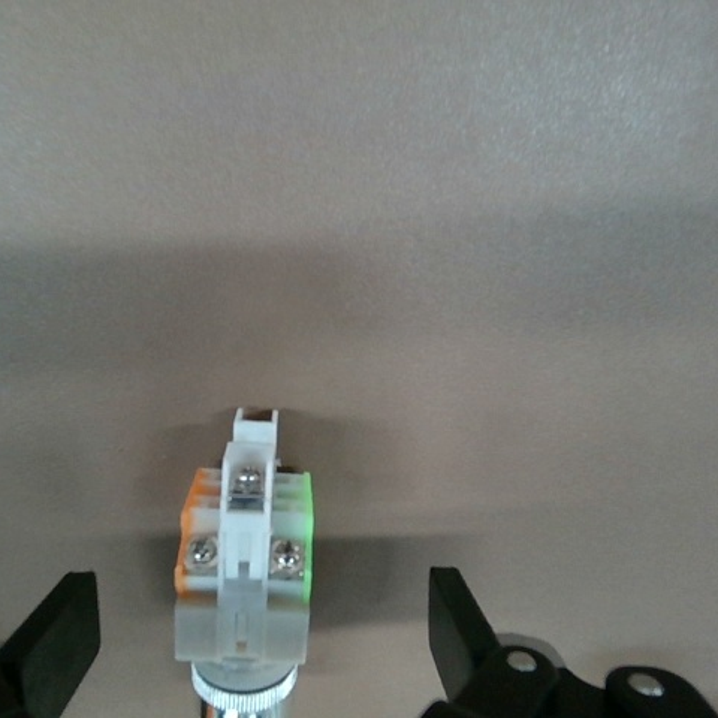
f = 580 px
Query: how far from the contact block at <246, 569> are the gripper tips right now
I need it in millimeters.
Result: 44
